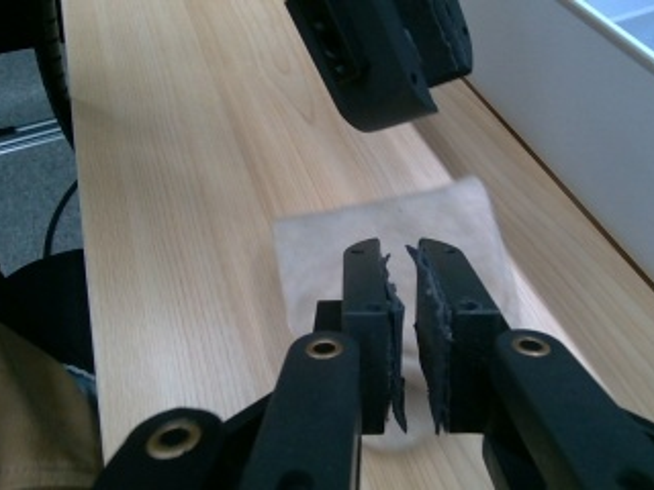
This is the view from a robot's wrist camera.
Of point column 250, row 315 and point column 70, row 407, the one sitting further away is point column 70, row 407.
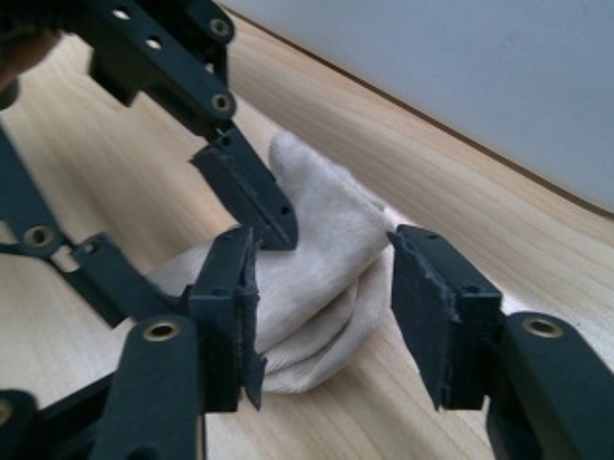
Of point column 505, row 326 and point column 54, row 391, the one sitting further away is point column 54, row 391.
